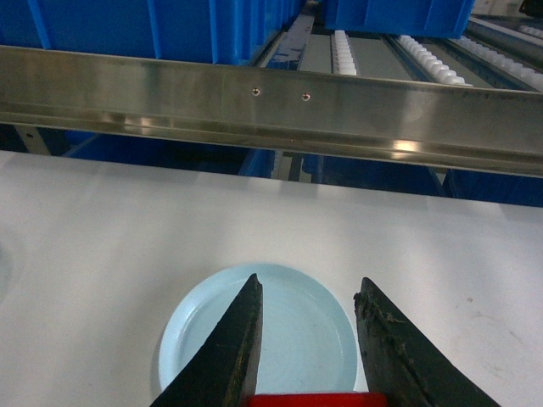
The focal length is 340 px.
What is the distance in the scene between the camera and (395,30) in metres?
0.789

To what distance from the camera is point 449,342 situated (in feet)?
1.126

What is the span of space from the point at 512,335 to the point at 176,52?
0.472 m

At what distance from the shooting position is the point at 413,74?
0.624 metres

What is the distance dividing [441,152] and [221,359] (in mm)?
418

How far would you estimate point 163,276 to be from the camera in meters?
0.383

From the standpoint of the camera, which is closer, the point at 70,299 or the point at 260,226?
the point at 70,299

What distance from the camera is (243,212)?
46.1 centimetres

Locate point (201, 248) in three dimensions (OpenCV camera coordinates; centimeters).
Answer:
(-9.4, 4.7, 41.5)

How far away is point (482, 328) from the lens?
35.6 cm

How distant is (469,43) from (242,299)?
0.883 m

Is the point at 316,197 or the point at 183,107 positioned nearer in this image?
the point at 183,107

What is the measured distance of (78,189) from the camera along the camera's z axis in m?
0.480

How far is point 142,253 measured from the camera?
1.334 feet

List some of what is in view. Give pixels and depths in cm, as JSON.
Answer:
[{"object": "blue plate", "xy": [293, 340], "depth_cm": 33.4}]

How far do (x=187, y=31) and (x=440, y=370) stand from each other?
38.8 centimetres

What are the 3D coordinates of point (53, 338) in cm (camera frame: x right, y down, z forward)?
(-22.2, 12.7, 33.0)
